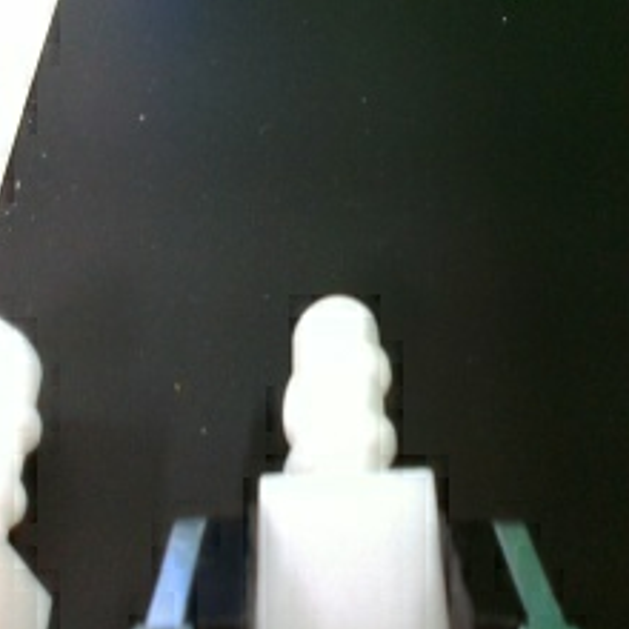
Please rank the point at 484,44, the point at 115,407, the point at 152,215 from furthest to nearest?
1. the point at 484,44
2. the point at 152,215
3. the point at 115,407

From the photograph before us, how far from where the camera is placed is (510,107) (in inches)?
6.37

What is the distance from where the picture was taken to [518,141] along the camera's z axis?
0.512 ft

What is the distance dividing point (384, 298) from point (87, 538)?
0.270ft

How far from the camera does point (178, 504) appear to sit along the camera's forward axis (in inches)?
4.16

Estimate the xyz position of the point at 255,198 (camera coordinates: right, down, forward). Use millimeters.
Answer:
(-18, -20, 139)

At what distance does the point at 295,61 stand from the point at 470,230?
2.72 inches

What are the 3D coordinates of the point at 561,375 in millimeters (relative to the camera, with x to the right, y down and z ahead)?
(69, 10, 126)

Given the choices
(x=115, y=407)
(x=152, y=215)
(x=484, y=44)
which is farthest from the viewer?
(x=484, y=44)

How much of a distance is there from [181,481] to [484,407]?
7.8 cm

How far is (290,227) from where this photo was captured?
5.35 inches

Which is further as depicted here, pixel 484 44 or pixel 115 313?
pixel 484 44

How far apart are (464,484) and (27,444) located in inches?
3.89

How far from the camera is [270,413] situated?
0.378 feet

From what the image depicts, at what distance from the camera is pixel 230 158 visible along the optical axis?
14.3 cm

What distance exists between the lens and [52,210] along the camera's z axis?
131 millimetres

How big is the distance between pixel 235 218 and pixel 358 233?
0.037 metres

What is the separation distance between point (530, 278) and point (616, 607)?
0.179 feet

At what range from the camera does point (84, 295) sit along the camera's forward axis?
0.402 feet

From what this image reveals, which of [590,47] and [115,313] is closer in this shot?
[115,313]

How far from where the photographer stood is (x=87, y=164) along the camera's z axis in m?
0.138

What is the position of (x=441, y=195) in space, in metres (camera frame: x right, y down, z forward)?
(0.041, -0.021, 0.145)

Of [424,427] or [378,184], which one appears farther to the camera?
[378,184]
